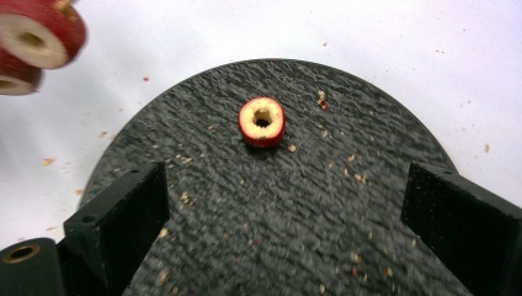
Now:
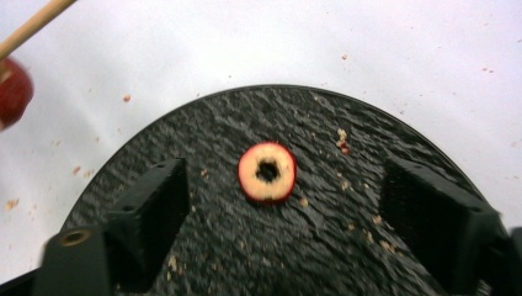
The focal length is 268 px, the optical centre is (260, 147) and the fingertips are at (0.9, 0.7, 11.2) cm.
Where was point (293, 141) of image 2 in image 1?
[283, 102]
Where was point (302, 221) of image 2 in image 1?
[291, 163]
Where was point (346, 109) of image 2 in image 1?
[324, 75]
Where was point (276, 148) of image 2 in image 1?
[268, 101]
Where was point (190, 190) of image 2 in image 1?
[198, 142]
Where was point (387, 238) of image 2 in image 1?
[359, 172]
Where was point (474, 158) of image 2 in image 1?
[431, 115]
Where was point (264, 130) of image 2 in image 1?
[259, 94]
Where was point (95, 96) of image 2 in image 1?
[120, 78]
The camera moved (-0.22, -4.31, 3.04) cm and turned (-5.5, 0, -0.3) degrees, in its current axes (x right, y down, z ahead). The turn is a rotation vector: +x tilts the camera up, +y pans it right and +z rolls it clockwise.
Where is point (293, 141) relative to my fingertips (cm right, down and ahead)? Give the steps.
Match in image 1: (283, 102)
Lens distortion: small
Corrected for the turn = (283, 102) rotated by (5.5, 0, 0.3) degrees = (284, 75)
Parallax in y = 75 - 141 = -66 px
Pixels from centre = 75 - 147 = -72 px
Depth = (focal length × move down - pixels from centre × move ahead) / parallax = (268 × (-4.31) - (-72) × 3.04) / (-66) = (-1155.08 - (-218.88)) / (-66) = -936.2 / (-66) = 14.2 cm
Right of the camera = (x - centre x) × depth / focal length = (293 - 260) × 14.2 / 268 = 1.7 cm
Down from the camera = (y - centre y) × depth / focal length = (141 - 147) × 14.2 / 268 = -0.3 cm
From the fingertips = (right, down, depth) - fingertips = (1.7, -0.3, 14.2) - (0.9, 0.7, 11.2) = (0.8, -1.0, 3.0) cm
Between the fingers? no
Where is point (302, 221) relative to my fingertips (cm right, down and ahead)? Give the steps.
Match in image 1: (291, 163)
Lens distortion: small
Corrected for the turn = (291, 163) rotated by (5.5, 0, 0.3) degrees = (291, 137)
Parallax in y = 137 - 221 = -84 px
Pixels from centre = 137 - 147 = -10 px
Depth = (focal length × move down - pixels from centre × move ahead) / parallax = (268 × (-4.31) - (-10) × 3.04) / (-84) = (-1155.08 - (-30.4)) / (-84) = -1124.68 / (-84) = 13.4 cm
Right of the camera = (x - centre x) × depth / focal length = (302 - 260) × 13.4 / 268 = 2.1 cm
Down from the camera = (y - centre y) × depth / focal length = (221 - 147) × 13.4 / 268 = 3.7 cm
From the fingertips = (right, down, depth) - fingertips = (2.1, 3.7, 13.4) - (0.9, 0.7, 11.2) = (1.2, 3.0, 2.2) cm
Between the fingers? no
